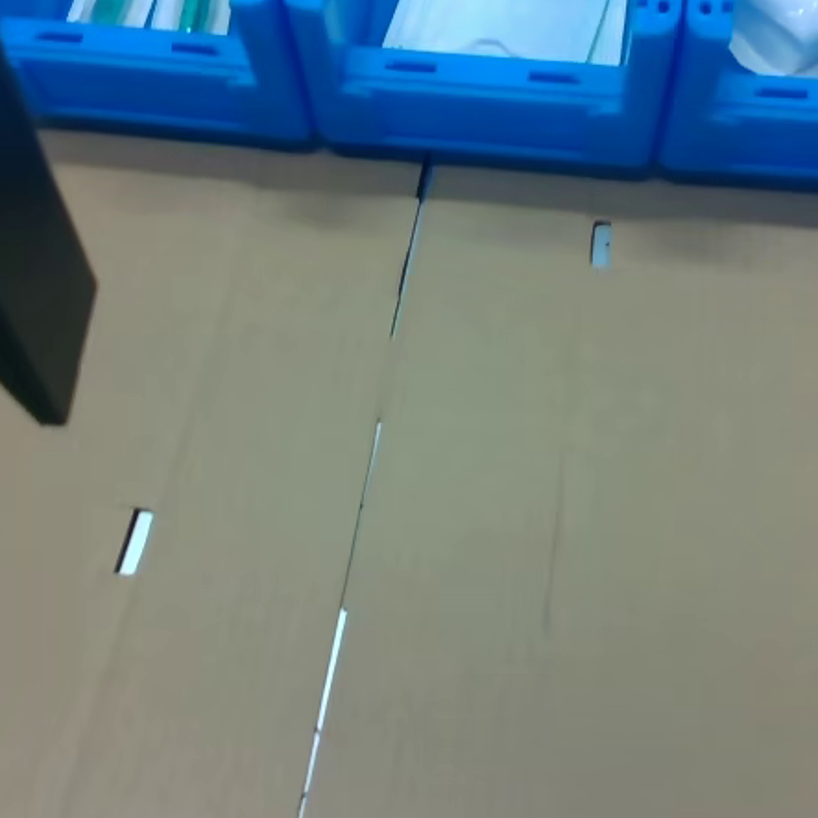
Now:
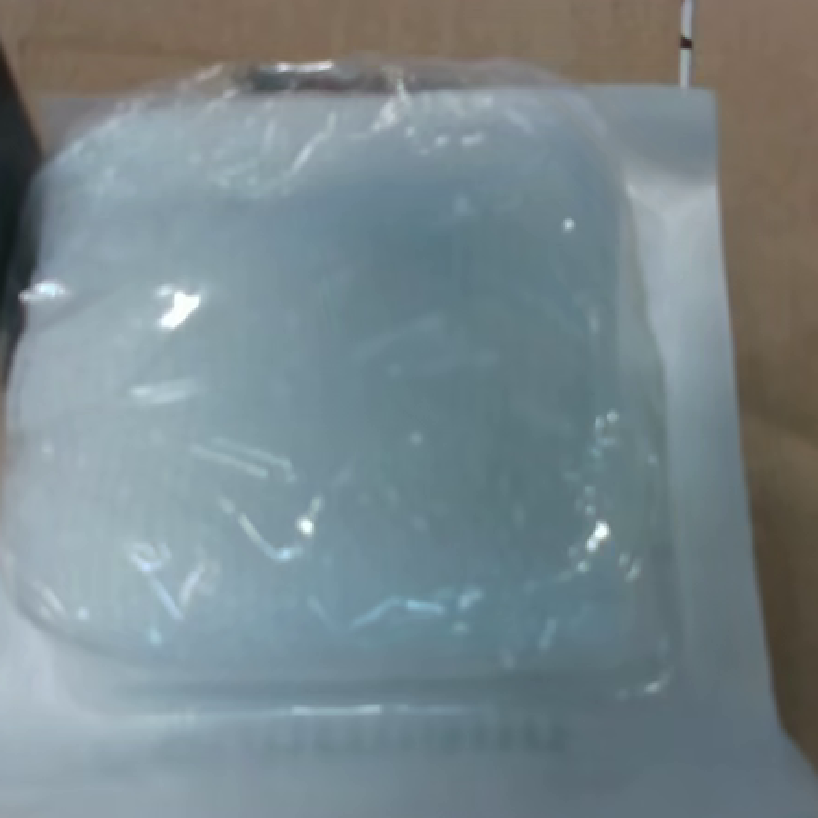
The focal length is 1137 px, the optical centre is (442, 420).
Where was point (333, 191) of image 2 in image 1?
out of view
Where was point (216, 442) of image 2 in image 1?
out of view
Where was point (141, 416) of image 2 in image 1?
out of view
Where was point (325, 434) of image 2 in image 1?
out of view
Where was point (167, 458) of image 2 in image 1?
out of view
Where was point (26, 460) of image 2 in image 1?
out of view
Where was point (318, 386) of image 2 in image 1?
out of view
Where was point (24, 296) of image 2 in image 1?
out of view
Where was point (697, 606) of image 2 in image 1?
out of view
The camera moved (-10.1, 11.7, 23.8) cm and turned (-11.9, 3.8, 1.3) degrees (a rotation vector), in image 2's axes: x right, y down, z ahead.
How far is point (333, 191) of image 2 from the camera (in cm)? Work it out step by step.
Match in image 1: out of view, so can't triangulate
Depth ≈ 9.7 cm
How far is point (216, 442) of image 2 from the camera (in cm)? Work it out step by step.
Match in image 1: out of view, so can't triangulate
Depth ≈ 9.0 cm
